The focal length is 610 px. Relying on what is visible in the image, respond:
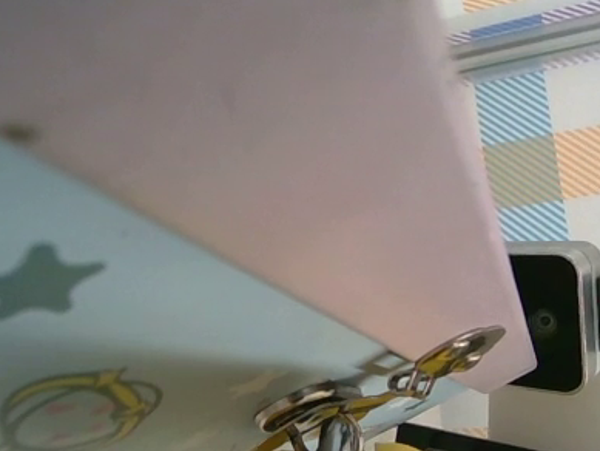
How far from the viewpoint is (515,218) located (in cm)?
74.3

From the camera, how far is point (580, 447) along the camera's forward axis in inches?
6.99

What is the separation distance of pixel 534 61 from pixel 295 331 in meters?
0.798

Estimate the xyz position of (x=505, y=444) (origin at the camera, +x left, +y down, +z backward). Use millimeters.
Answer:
(-63, 67, -180)

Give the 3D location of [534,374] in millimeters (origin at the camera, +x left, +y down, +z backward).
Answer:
(-70, 44, -174)

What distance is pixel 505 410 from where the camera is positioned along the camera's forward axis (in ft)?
0.628

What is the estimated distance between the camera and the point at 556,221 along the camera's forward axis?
0.723 meters

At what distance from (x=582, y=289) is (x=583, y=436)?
0.161 feet

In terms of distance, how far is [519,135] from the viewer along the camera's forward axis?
30.26 inches

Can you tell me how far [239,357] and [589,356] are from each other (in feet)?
0.445

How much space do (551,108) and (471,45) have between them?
0.432 ft

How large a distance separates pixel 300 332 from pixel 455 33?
77.2 centimetres

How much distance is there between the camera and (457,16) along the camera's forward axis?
73.3cm

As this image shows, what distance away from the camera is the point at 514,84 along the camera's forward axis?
78.9 centimetres

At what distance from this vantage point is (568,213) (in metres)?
0.720

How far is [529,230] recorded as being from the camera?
732 mm

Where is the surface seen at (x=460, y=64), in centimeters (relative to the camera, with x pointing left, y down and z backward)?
(-21.1, -21.2, -79.5)
